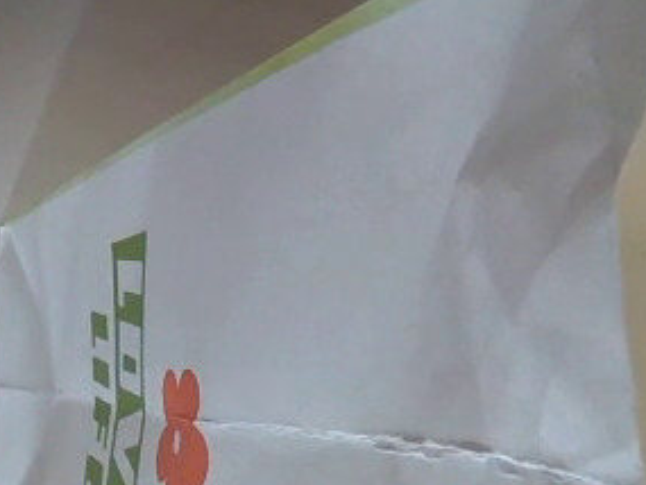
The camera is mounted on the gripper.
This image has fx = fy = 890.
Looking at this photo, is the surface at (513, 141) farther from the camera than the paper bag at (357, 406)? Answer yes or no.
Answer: no
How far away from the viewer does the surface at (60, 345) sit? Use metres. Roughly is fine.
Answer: 0.24 m
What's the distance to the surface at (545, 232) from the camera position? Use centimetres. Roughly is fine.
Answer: 8 cm
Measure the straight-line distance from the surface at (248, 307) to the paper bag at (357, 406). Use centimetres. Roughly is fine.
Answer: 3 cm
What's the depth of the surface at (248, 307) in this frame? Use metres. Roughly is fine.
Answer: 0.14 m
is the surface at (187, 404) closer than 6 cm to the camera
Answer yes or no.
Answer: no
